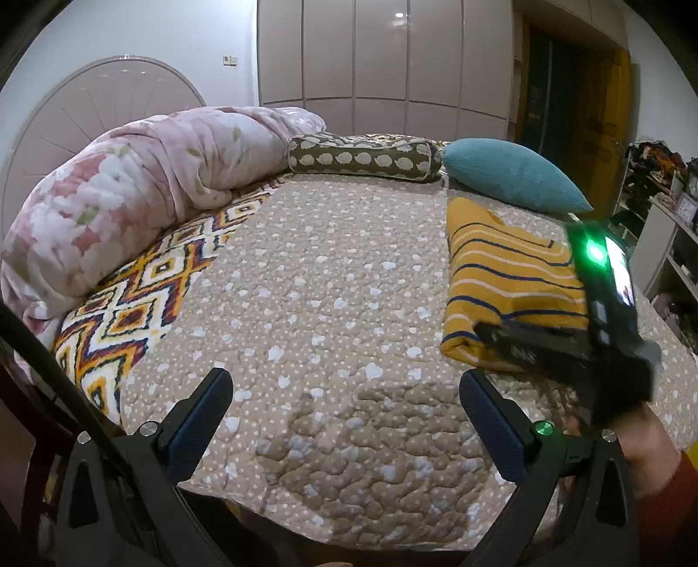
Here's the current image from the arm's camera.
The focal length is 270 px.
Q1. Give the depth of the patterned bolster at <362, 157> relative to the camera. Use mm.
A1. 624 millimetres

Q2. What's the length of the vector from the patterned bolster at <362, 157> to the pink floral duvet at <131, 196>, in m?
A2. 0.539 metres

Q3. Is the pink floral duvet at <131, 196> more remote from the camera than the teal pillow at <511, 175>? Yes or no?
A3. no

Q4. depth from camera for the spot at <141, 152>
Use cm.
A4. 34.6 centimetres

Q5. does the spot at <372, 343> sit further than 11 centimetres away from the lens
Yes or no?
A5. yes

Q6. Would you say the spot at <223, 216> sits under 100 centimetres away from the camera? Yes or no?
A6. yes

